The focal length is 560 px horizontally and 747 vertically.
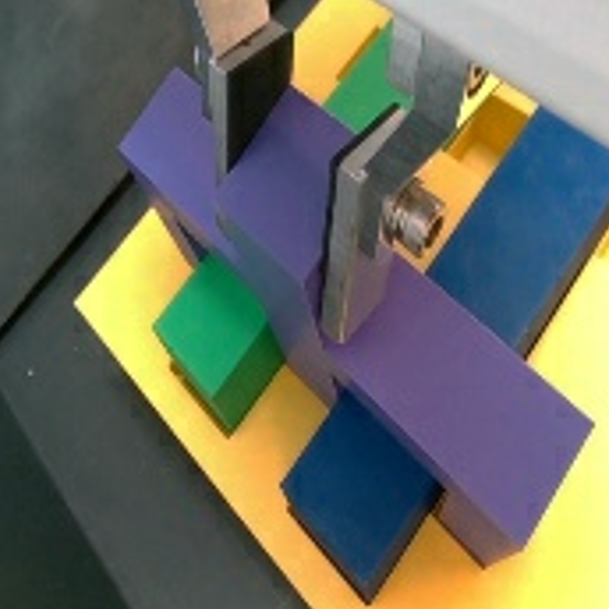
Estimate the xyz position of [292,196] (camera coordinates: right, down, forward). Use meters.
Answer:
(-0.003, -0.021, 0.145)

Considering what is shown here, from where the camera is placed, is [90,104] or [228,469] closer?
[228,469]

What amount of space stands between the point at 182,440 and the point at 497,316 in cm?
12.5

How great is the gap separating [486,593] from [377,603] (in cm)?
3.6

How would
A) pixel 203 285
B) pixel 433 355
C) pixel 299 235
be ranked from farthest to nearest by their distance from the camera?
pixel 203 285, pixel 433 355, pixel 299 235

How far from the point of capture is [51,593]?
0.726 ft

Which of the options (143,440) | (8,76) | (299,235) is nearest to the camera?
(299,235)

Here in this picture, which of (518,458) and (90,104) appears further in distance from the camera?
(90,104)

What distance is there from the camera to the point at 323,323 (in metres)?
0.15

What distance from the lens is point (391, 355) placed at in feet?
0.54

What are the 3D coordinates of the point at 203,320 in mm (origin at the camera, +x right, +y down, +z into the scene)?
(-39, 5, 212)

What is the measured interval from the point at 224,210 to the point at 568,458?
102 millimetres

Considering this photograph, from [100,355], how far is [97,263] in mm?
51

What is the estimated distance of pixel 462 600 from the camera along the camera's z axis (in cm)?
18.4

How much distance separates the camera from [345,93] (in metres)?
0.24

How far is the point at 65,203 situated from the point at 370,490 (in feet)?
0.82

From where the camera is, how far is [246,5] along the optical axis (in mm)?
145

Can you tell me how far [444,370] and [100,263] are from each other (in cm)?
24.6

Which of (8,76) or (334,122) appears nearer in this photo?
(334,122)

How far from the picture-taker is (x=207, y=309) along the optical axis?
0.21 m

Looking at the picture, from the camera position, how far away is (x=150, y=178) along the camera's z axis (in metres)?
0.20

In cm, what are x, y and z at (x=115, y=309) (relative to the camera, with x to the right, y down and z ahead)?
(-8.9, 0.2, 25.5)

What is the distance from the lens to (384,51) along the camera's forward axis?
0.25m
